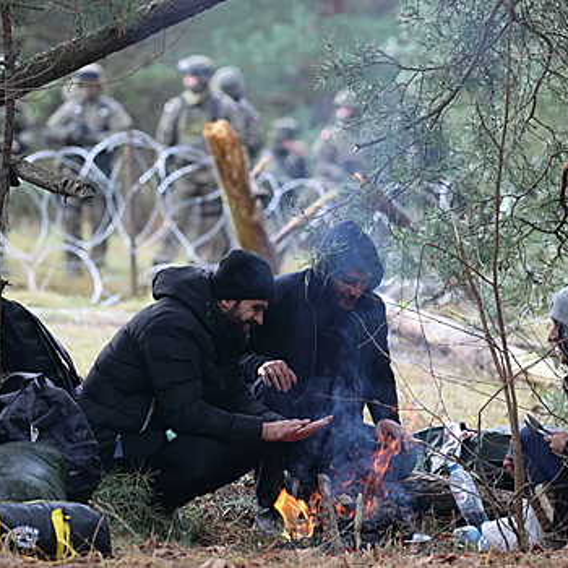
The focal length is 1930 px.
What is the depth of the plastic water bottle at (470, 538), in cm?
1075.0
